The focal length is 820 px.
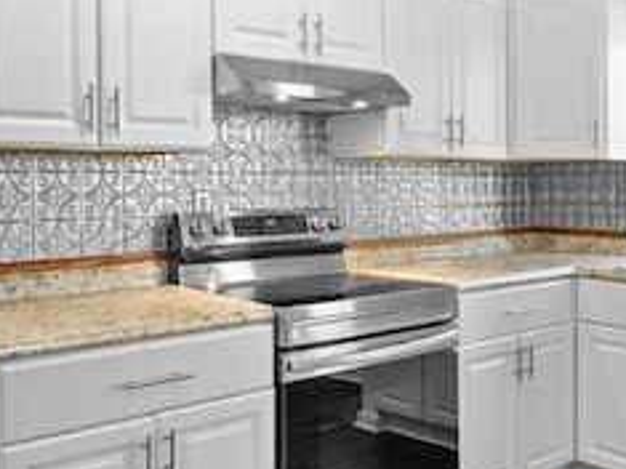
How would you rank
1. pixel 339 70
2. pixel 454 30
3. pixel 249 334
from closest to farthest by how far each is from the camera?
1. pixel 249 334
2. pixel 339 70
3. pixel 454 30

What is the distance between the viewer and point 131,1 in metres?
2.38

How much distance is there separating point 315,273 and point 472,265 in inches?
29.9

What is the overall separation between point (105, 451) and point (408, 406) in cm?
107

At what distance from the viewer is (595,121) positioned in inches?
142

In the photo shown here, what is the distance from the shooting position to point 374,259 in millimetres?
3528

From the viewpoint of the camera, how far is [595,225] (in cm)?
402

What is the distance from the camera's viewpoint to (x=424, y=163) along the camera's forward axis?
375 centimetres

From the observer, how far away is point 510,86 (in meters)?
3.67

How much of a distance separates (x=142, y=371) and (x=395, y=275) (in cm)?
126

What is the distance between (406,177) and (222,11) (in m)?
1.38

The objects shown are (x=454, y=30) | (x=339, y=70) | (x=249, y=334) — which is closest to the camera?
(x=249, y=334)

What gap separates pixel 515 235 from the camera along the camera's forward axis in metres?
4.20

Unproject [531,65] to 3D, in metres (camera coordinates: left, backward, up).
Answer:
(-0.99, -3.67, 0.78)

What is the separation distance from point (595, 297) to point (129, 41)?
2.06m

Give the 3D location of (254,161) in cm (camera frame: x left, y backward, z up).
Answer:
(22, -310, 29)

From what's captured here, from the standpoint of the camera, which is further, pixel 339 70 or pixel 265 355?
pixel 339 70

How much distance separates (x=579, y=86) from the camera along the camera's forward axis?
3.62 m

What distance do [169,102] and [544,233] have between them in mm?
2410

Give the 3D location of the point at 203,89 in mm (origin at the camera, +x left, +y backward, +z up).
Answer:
(344, -2544, 463)

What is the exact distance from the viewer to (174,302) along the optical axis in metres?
2.43

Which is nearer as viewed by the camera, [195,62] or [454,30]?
[195,62]

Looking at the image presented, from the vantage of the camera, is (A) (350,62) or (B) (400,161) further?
(B) (400,161)
